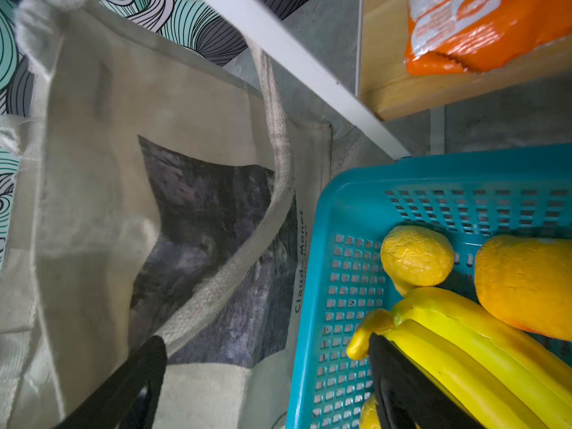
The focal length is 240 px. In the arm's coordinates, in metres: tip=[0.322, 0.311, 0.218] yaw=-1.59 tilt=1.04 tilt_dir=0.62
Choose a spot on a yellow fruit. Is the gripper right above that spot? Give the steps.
Yellow fruit: pixel (537, 276)
Going straight down, the gripper lands at: (364, 324)
Offset right in the image ≈ 0.087 m
Offset up in the image ≈ 0.027 m
Image right, in the arm's axes = (cos(yaw), sin(yaw)) = (cos(-1.59), sin(-1.59)) = (-0.019, -1.000)
Image up, in the arm's axes = (-sin(yaw), cos(yaw)) = (1.000, -0.019)
Move = offset right * image right + offset up * image up = 0.087 * (-0.019, -1.000) + 0.027 * (1.000, -0.019) = (0.025, -0.088) m
Goal = tip + move = (0.322, 0.311) + (0.025, -0.088) = (0.347, 0.223) m
Distance to move = sqrt(0.025^2 + (-0.088)^2) = 0.091 m
Lined up (within 0.02 m)? 0.091 >= 0.02, so no
